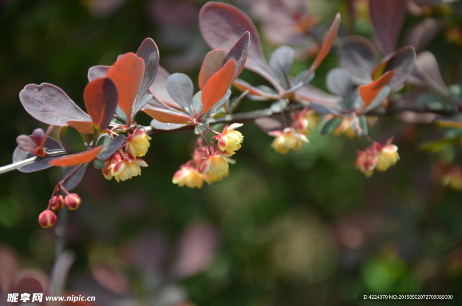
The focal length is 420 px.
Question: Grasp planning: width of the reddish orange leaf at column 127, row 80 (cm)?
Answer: In reality, the reddish orange leaf at column 127, row 80 is 1.1 centimeters wide.

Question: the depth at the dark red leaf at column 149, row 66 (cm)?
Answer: The dark red leaf at column 149, row 66 sits 13.6 centimeters from the camera.

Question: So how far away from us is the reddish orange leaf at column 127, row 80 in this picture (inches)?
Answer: The reddish orange leaf at column 127, row 80 appears at a camera distance of 5.0 inches.

